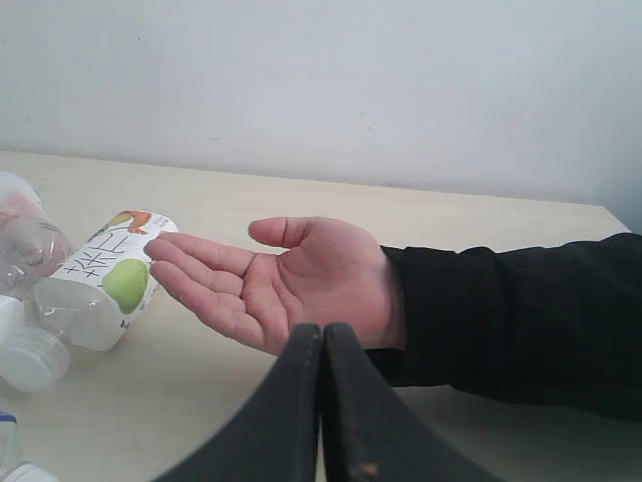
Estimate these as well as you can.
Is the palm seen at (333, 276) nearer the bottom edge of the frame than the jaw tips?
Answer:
no
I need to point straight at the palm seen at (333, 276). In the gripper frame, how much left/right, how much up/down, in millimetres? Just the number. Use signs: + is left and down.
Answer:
(-8, 51)
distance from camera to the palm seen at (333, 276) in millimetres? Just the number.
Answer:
274
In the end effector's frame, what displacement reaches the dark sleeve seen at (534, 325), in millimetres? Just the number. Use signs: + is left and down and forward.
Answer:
(-115, 72, 129)
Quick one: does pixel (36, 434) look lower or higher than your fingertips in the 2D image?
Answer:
lower
